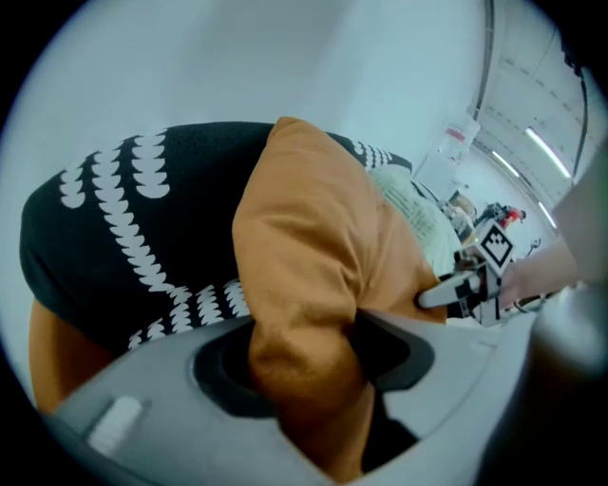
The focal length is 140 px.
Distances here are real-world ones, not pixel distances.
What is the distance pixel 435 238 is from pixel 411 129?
0.707m

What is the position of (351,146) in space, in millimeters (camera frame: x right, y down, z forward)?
(127, -275, 357)

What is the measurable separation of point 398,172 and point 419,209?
214mm

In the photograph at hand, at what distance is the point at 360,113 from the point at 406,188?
0.279 metres

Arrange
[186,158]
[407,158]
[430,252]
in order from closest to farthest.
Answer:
[186,158], [430,252], [407,158]

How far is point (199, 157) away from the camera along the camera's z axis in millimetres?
167

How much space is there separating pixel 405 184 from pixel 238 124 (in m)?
0.500

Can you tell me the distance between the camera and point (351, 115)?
331 mm

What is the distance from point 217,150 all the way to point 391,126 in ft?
2.233

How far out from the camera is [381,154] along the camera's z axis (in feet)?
1.565

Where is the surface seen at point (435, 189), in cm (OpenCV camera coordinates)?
(123.7, -51.6, 106.7)

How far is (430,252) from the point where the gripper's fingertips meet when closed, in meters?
0.376

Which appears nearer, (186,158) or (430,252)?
(186,158)

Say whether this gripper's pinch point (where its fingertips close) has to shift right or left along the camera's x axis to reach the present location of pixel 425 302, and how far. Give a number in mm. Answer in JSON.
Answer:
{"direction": "right", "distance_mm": 170}

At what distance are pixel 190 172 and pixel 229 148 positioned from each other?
72mm

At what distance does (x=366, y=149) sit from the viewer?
403 millimetres

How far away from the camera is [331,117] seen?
0.305 m

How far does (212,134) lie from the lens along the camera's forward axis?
0.164 metres

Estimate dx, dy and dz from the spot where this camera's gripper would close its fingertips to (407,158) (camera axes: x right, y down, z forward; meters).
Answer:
(0.694, -0.645, 0.699)

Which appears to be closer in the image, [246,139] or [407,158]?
[246,139]

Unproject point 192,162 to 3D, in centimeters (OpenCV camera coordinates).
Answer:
(-17.0, -11.8, 16.3)

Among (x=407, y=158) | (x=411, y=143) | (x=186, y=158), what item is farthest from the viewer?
(x=407, y=158)

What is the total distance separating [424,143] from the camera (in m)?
0.809

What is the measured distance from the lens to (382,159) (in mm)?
479

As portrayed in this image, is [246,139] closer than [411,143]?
Yes

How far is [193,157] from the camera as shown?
16.0cm
